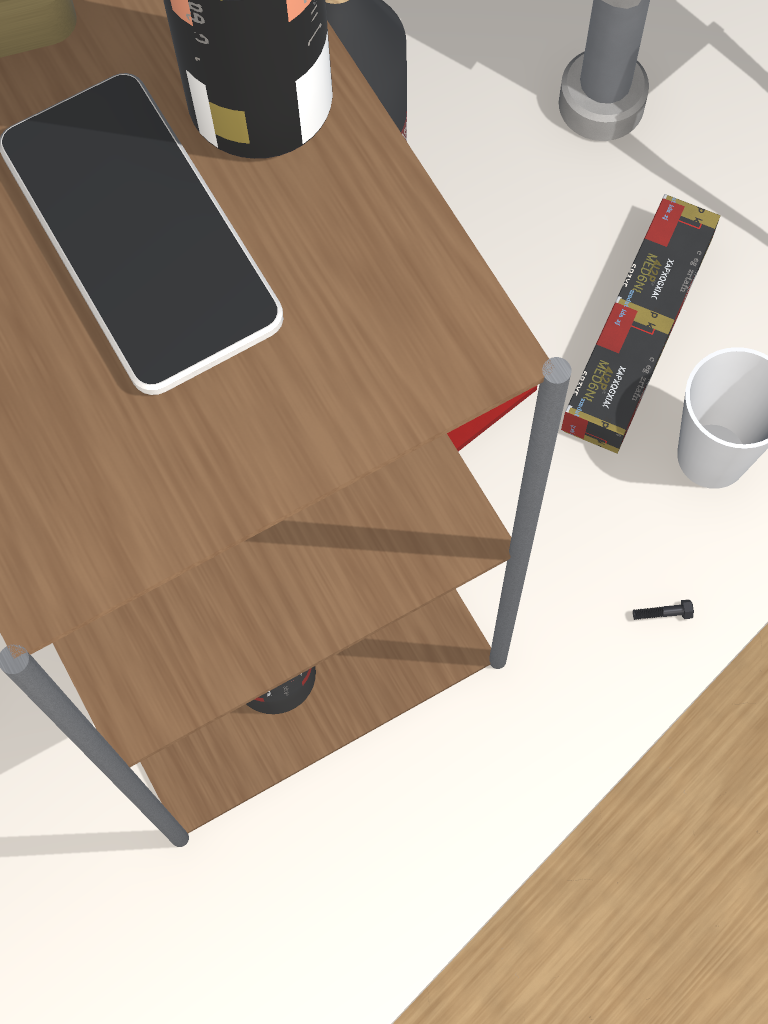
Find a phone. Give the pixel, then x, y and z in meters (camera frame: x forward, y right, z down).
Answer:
(140, 233), at (0.716, -0.106, -0.122)

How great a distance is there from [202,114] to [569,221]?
0.626 metres

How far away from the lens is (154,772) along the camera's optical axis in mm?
1151

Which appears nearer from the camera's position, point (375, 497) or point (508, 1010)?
point (375, 497)

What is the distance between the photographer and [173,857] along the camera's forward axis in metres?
1.136

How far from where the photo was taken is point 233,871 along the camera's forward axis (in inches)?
44.59

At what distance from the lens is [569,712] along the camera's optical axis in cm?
116.6

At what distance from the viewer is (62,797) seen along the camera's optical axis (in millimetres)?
1151

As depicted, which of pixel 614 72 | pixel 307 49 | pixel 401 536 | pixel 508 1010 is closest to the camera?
pixel 307 49

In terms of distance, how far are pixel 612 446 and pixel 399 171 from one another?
0.524m

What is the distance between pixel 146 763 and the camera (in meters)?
1.153

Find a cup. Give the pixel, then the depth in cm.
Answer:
(726, 414), 121.5 cm

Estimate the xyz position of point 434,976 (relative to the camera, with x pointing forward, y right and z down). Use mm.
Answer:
(1109, 34, 314)

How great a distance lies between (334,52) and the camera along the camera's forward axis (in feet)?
2.478

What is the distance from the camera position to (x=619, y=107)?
1289mm

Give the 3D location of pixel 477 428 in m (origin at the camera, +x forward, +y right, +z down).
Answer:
(1.228, 0.070, -0.063)

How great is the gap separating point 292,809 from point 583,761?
20.7cm

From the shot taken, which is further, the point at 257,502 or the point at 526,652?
the point at 526,652

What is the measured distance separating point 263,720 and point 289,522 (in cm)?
26.1
